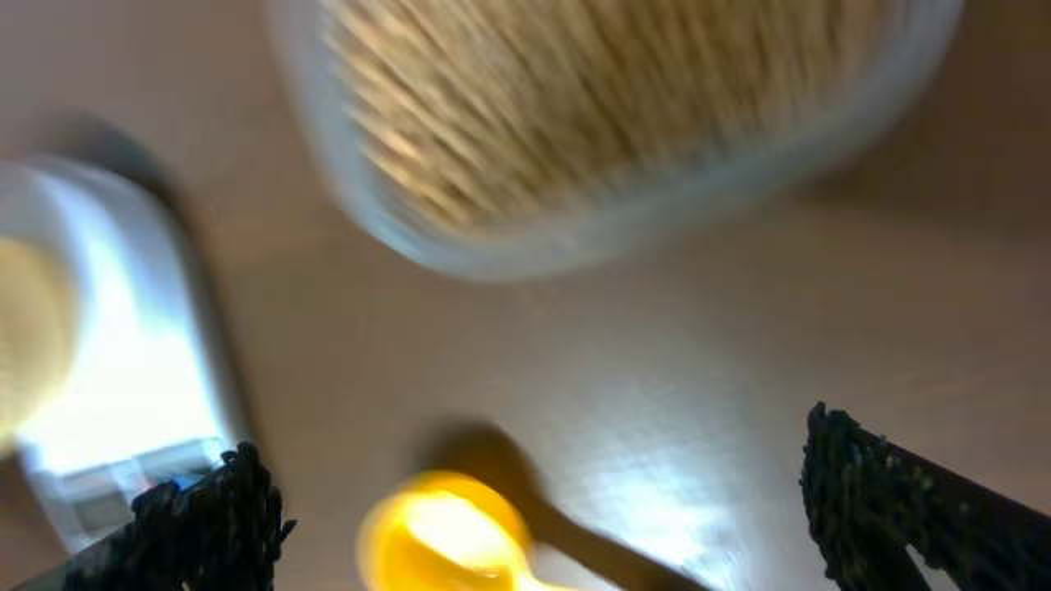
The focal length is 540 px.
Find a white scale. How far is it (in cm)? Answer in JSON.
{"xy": [140, 424], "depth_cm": 27.8}
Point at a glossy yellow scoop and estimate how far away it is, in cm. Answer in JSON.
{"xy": [444, 542], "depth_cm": 22.7}
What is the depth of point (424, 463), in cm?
24.6
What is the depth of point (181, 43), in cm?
27.3
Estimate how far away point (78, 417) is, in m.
0.292
